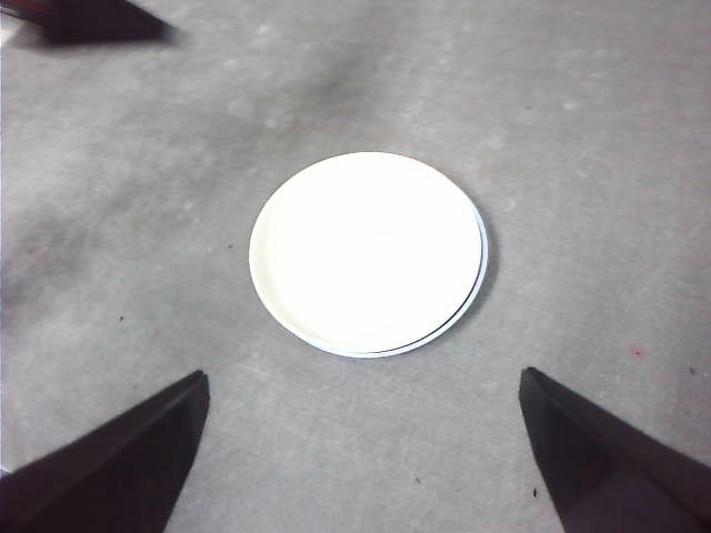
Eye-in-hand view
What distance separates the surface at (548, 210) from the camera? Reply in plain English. About 464 mm.
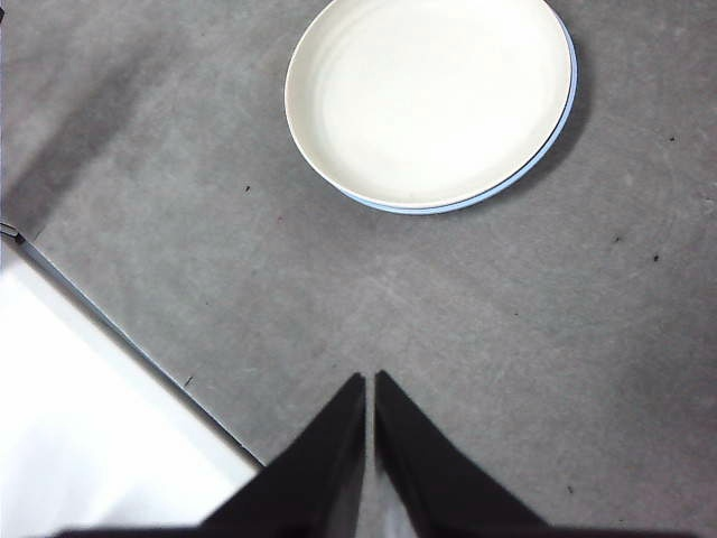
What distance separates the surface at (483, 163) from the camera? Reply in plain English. About 355 mm.
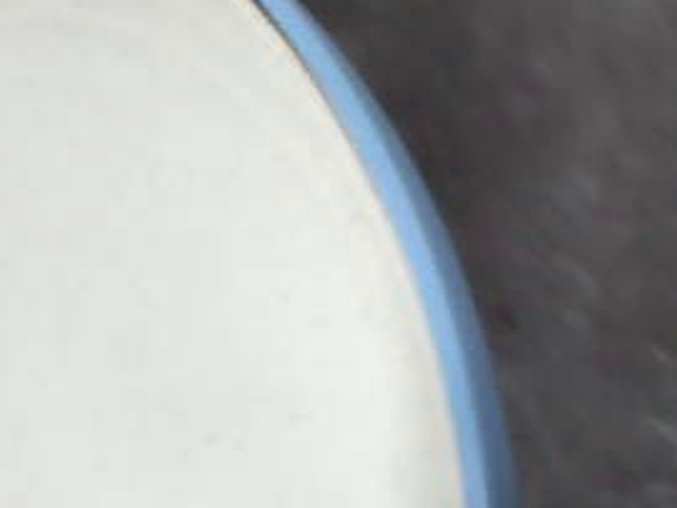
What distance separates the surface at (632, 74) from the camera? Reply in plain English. About 242 mm.
